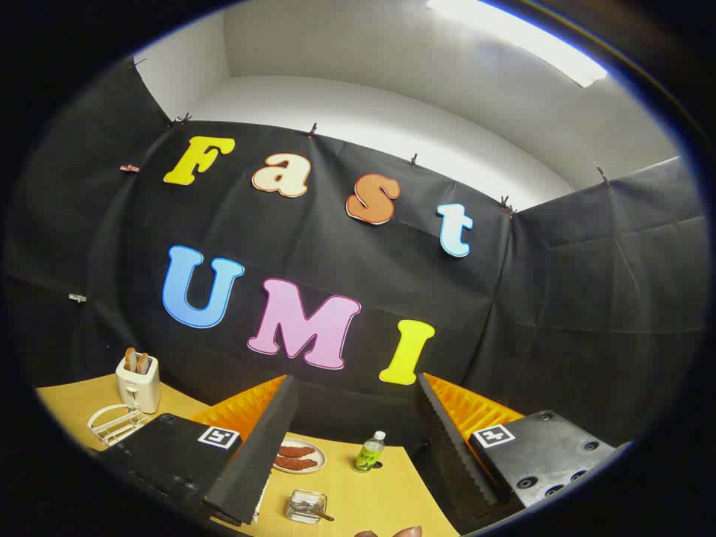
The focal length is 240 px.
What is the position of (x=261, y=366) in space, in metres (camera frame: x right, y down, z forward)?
(-0.346, 0.396, 0.756)

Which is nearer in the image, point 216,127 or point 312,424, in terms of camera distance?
point 312,424

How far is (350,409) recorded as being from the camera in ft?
2.533

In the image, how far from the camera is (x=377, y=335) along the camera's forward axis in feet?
2.776

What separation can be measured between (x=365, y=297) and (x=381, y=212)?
1.264 ft

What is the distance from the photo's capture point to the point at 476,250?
3.231 feet

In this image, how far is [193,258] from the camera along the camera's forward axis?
77.2cm

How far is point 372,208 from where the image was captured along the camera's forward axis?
37.14 inches

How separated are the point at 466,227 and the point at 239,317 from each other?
39.85 inches

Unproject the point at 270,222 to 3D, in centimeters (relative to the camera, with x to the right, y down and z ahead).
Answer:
(-32.7, -19.9, 86.0)

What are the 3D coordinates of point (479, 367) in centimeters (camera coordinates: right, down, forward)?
(50.1, 46.1, 83.7)

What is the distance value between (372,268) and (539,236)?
0.779 meters

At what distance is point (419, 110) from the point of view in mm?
1350

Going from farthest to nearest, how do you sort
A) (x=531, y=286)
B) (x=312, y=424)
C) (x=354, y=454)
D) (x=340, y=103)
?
(x=340, y=103) → (x=531, y=286) → (x=312, y=424) → (x=354, y=454)

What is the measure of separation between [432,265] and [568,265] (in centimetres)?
57.9

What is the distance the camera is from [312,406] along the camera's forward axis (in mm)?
752

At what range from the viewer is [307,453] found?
54.9cm

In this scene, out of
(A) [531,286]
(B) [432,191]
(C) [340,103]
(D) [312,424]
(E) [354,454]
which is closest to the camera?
(E) [354,454]

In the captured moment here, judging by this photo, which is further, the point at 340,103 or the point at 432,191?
the point at 340,103

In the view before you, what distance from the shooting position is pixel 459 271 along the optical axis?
0.949 m

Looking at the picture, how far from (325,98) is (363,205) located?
1108 mm

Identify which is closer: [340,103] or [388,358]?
[388,358]

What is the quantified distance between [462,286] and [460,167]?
850 mm
